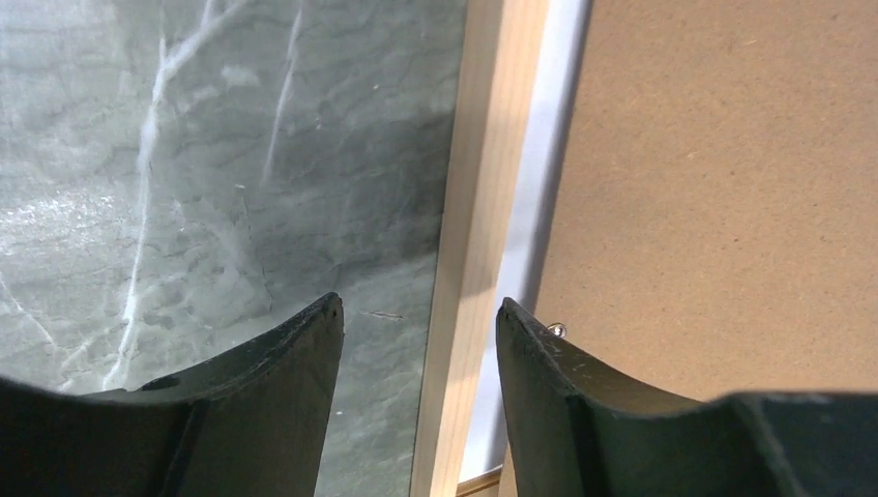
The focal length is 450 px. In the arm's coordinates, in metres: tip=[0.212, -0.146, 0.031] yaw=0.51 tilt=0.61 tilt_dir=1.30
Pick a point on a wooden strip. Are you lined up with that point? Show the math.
Wooden strip: pixel (504, 23)
Spot straight below the gripper: (394, 272)
Error right in the image ≈ 0.029 m
Error up in the image ≈ 0.084 m
Image right, in the arm's axes = (cos(yaw), sin(yaw)) = (cos(0.51), sin(0.51)) = (0.873, 0.488)
Image up, in the arm's axes = (-sin(yaw), cos(yaw)) = (-0.488, 0.873)
Move = error right * image right + error up * image up = 0.029 * (0.873, 0.488) + 0.084 * (-0.488, 0.873) = (-0.016, 0.087) m
Target = tip + move = (0.212, -0.146) + (-0.016, 0.087) = (0.196, -0.059) m
Length of the move = sqrt((-0.016)^2 + 0.087^2) = 0.088 m
Lined up (within 0.02 m)? 0.088 >= 0.02, so no
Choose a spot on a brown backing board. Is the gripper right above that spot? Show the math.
Brown backing board: pixel (708, 287)
Spot straight below the gripper: (394, 272)
Error right in the image ≈ 0.123 m
Error up in the image ≈ -0.013 m
Image right, in the arm's axes = (cos(yaw), sin(yaw)) = (cos(0.51), sin(0.51)) = (0.873, 0.488)
Image up, in the arm's axes = (-sin(yaw), cos(yaw)) = (-0.488, 0.873)
Move = error right * image right + error up * image up = 0.123 * (0.873, 0.488) + (-0.013) * (-0.488, 0.873) = (0.114, 0.049) m
Target = tip + move = (0.212, -0.146) + (0.114, 0.049) = (0.326, -0.097) m
Length of the move = sqrt(0.114^2 + 0.049^2) = 0.124 m
Lined up (within 0.02 m)? 0.124 >= 0.02, so no
